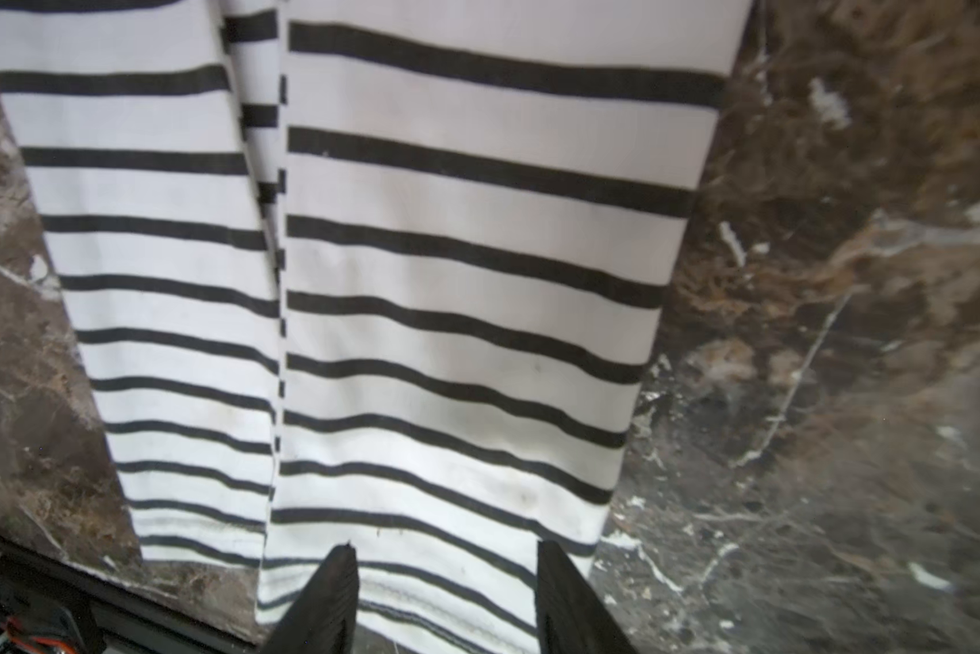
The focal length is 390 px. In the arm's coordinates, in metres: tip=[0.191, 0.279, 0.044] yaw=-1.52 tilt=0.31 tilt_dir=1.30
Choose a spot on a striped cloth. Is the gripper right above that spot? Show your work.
Striped cloth: at (475, 145)
Spot straight below the gripper: (478, 475)
Error right in the image ≈ -0.003 m
Error up in the image ≈ 0.089 m
Image right, in the arm's axes = (cos(yaw), sin(yaw)) = (cos(-1.52), sin(-1.52)) = (0.051, -0.999)
Image up, in the arm's axes = (-sin(yaw), cos(yaw)) = (0.999, 0.051)
Move = error right × image right + error up × image up = -0.003 × (0.051, -0.999) + 0.089 × (0.999, 0.051) = (0.089, 0.008) m
Target = tip + move = (0.191, 0.279) + (0.089, 0.008) = (0.280, 0.287) m
Length of the move = √(0.089² + 0.008²) = 0.089 m
Lined up (within 0.02 m)? 0.089 ≥ 0.02, so no
